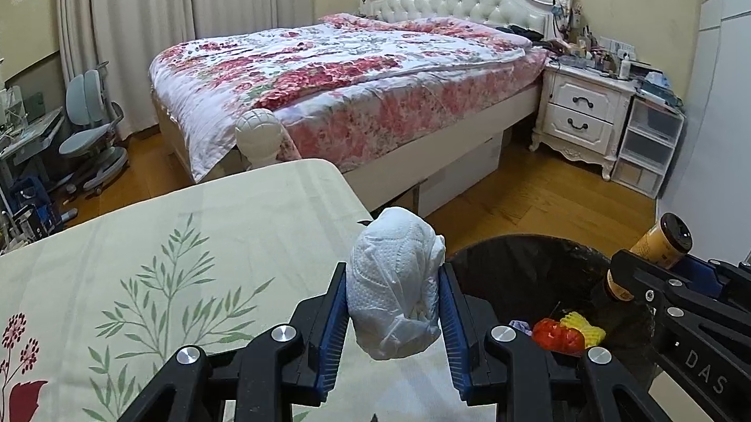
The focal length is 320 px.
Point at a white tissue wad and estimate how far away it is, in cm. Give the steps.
Pixel: (395, 258)
Opposite edges: (346, 281), (437, 286)
Size in the image = √((437 − 346)² + (286 − 281)²) = 91 px
Actual size ≈ 3.0 cm
Depth = focal length × actual size ÷ size in the image = 320 × 3.0 ÷ 91 = 10.5 cm
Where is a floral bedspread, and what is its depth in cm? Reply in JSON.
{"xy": [355, 88], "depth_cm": 75.3}
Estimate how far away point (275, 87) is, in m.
0.671
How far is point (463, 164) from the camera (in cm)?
135.1
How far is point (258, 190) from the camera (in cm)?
34.1
